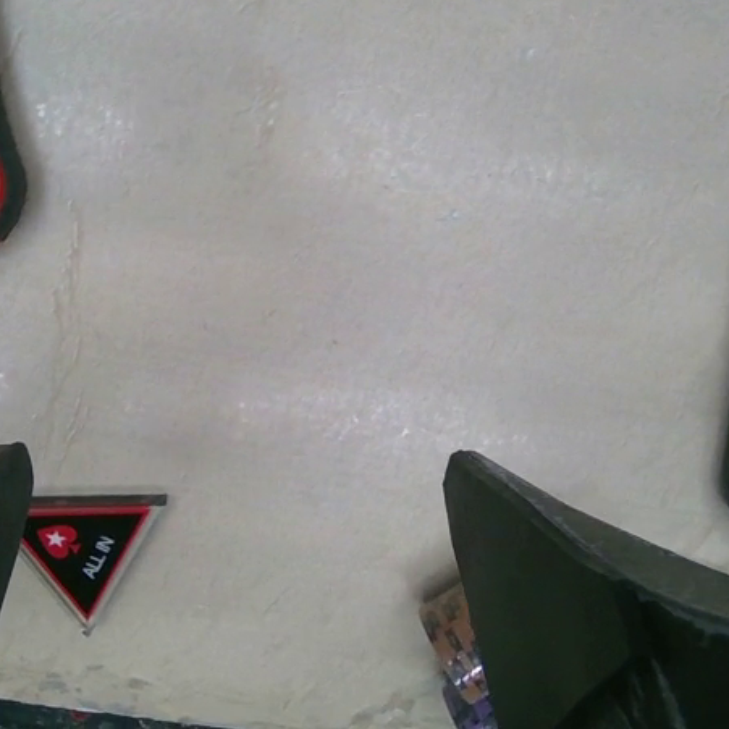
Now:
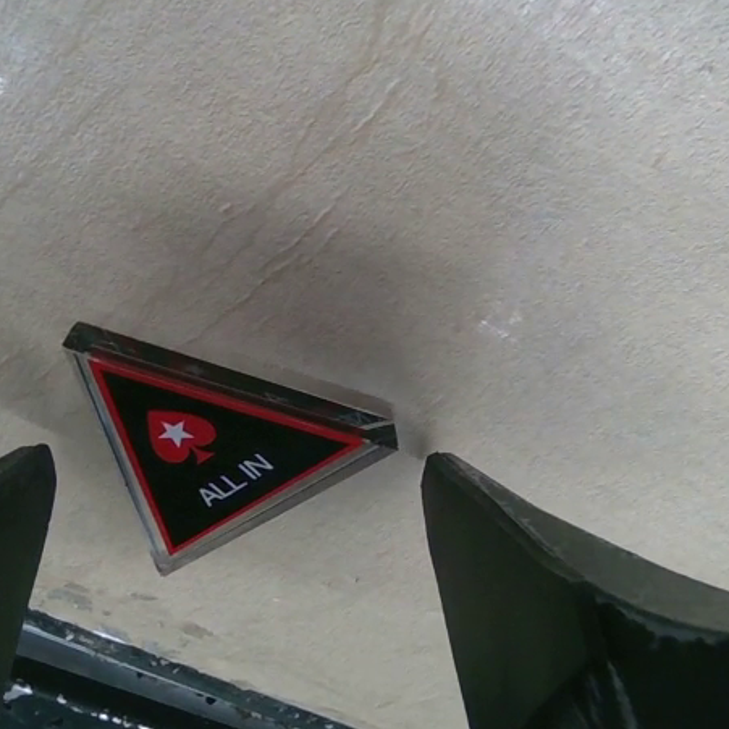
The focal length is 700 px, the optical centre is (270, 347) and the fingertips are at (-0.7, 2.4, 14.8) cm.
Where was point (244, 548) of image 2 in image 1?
[134, 606]
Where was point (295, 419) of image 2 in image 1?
[109, 508]
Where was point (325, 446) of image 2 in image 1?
[132, 518]
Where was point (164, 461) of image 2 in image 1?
[57, 558]
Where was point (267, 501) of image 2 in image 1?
[121, 565]
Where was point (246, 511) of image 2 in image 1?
[114, 576]
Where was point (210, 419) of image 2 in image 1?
[69, 524]
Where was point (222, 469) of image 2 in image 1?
[88, 552]
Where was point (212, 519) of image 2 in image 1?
[98, 587]
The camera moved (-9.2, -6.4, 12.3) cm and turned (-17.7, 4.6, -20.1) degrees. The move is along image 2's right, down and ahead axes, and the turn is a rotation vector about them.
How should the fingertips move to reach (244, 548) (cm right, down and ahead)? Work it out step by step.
Same point in image 1: (134, 606)
Lens distortion: small
With the camera's turn undone = (134, 606) rotated by (17.7, -4.6, 20.1) degrees = (42, 317)
Disparity in y = 317 - 548 = -231 px
Pixels from centre = 317 - 347 = -30 px
Depth = (focal length * move down - pixels from centre * move ahead) / disparity = (700 * (-6.4) - (-30) * 12.3) / (-231) = (-4480 - (-369)) / (-231) = -4111 / (-231) = 17.8 cm
Right of the camera = (x - centre x) * depth / focal length = (244 - 270) * 17.8 / 700 = -0.7 cm
Down from the camera = (y - centre y) * depth / focal length = (548 - 347) * 17.8 / 700 = 5.1 cm
Offset = (right, down, depth) - fingertips = (-0.7, 5.1, 17.8) - (-0.7, 2.4, 14.8) = (0.0, 2.7, 3.0) cm
Between the fingers? no
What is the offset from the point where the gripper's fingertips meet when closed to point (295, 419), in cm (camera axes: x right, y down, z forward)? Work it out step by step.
Same point in image 1: (109, 508)
Lens distortion: small
With the camera's turn undone = (109, 508) rotated by (17.7, -4.6, 20.1) degrees = (43, 219)
Disparity in x = 43 - 295 = -252 px
Pixels from centre = 43 - 270 = -227 px
Depth = (focal length * move right - pixels from centre * move ahead) / disparity = (700 * (-9.2) - (-227) * 12.3) / (-252) = (-6440 - (-2792.1)) / (-252) = -3647.9 / (-252) = 14.5 cm
Right of the camera = (x - centre x) * depth / focal length = (295 - 270) * 14.5 / 700 = 0.5 cm
Down from the camera = (y - centre y) * depth / focal length = (419 - 347) * 14.5 / 700 = 1.5 cm
Offset = (right, down, depth) - fingertips = (0.5, 1.5, 14.5) - (-0.7, 2.4, 14.8) = (1.2, -0.9, -0.3) cm
Between the fingers? yes
